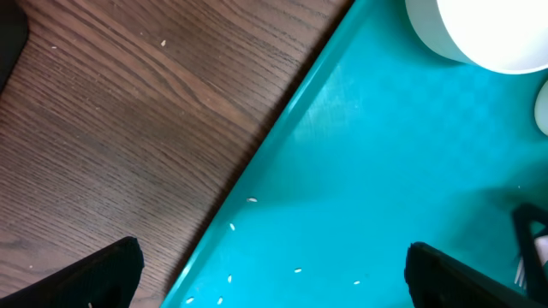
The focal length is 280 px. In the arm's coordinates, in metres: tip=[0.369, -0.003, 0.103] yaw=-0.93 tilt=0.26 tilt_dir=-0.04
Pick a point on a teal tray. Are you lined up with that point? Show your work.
Teal tray: at (400, 159)
Going straight down, the gripper lands at: (248, 165)
Offset right in the image ≈ 0.117 m
Offset up in the image ≈ 0.000 m
Image right, in the arm's axes = (cos(yaw), sin(yaw)) = (cos(-0.93), sin(-0.93)) = (0.598, -0.802)
Image up, in the arm's axes = (-sin(yaw), cos(yaw)) = (0.802, 0.598)
Move = offset right × image right + offset up × image up = 0.117 × (0.598, -0.802) + 0.000 × (0.802, 0.598) = (0.070, -0.094) m
Target = tip + move = (0.369, -0.003) + (0.070, -0.094) = (0.439, -0.097) m
Distance to move = √(0.070² + (-0.094)²) = 0.117 m
Lined up (within 0.02 m)? 0.117 ≥ 0.02, so no
